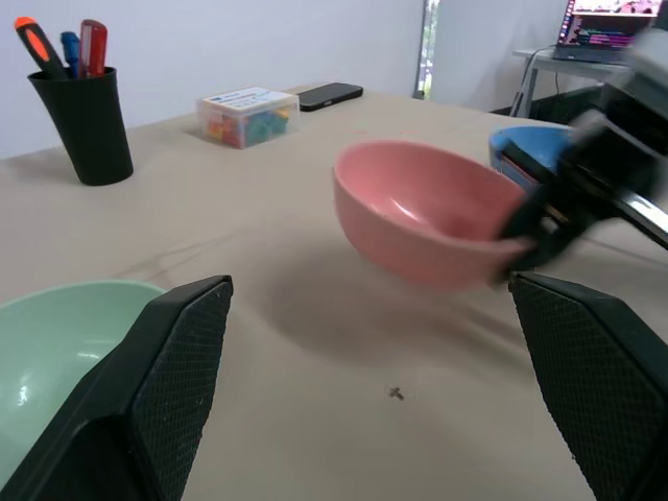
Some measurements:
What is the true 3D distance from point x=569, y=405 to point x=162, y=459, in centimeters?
About 7.3 cm.

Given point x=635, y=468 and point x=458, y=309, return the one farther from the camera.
Point x=458, y=309.

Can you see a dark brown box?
Nope.

